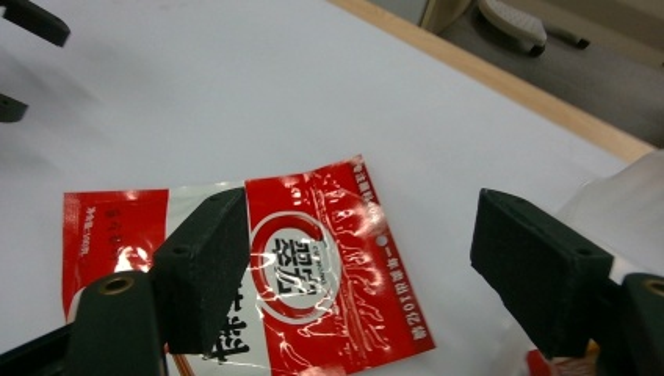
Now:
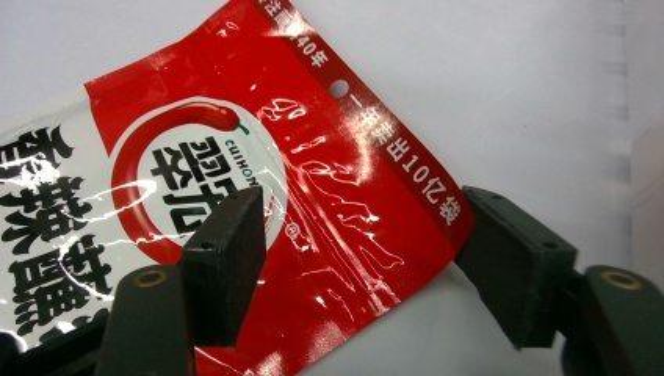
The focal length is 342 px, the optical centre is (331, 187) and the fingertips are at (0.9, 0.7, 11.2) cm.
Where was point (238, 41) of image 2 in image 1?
[335, 189]
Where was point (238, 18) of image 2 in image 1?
[338, 175]
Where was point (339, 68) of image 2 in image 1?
[385, 229]
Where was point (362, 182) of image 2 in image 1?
[377, 296]
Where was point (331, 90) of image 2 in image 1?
[377, 239]
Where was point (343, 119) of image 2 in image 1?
[378, 258]
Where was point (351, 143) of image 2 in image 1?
[378, 272]
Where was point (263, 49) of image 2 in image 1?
[347, 199]
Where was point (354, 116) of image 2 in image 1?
[384, 259]
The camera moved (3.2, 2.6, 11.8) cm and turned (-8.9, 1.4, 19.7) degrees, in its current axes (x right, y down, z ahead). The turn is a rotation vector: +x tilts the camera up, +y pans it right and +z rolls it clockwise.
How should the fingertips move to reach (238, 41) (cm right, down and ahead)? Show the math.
In image 1: (335, 189)
Lens distortion: small
Without the rotation = (335, 189) rotated by (8.9, -1.4, -19.7) degrees = (318, 136)
Parallax in y = 136 - 41 = 95 px
Pixels from centre = 136 - 187 = -51 px
Depth = (focal length × move down - pixels from centre × move ahead) / parallax = (342 × 2.6 - (-51) × 11.8) / 95 = (889.2 - (-601.8)) / 95 = 1491 / 95 = 15.7 cm
Right of the camera = (x - centre x) × depth / focal length = (238 - 331) × 15.7 / 342 = -4.3 cm
Down from the camera = (y - centre y) × depth / focal length = (41 - 187) × 15.7 / 342 = -6.7 cm
From the fingertips = (right, down, depth) - fingertips = (-4.3, -6.7, 15.7) - (0.9, 0.7, 11.2) = (-5.2, -7.4, 4.5) cm
Would closing now pinch that exact spot? no
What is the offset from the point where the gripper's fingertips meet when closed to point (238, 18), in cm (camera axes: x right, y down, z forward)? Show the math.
In image 1: (338, 175)
Lens distortion: small
Without the rotation = (338, 175) rotated by (8.9, -1.4, -19.7) degrees = (316, 122)
Parallax in y = 122 - 18 = 104 px
Pixels from centre = 122 - 187 = -65 px
Depth = (focal length × move down - pixels from centre × move ahead) / parallax = (342 × 2.6 - (-65) × 11.8) / 104 = (889.2 - (-767)) / 104 = 1656.2 / 104 = 15.9 cm
Right of the camera = (x - centre x) × depth / focal length = (238 - 331) × 15.9 / 342 = -4.3 cm
Down from the camera = (y - centre y) × depth / focal length = (18 - 187) × 15.9 / 342 = -7.9 cm
From the fingertips = (right, down, depth) - fingertips = (-4.3, -7.9, 15.9) - (0.9, 0.7, 11.2) = (-5.2, -8.6, 4.7) cm
Would closing now pinch that exact spot? no
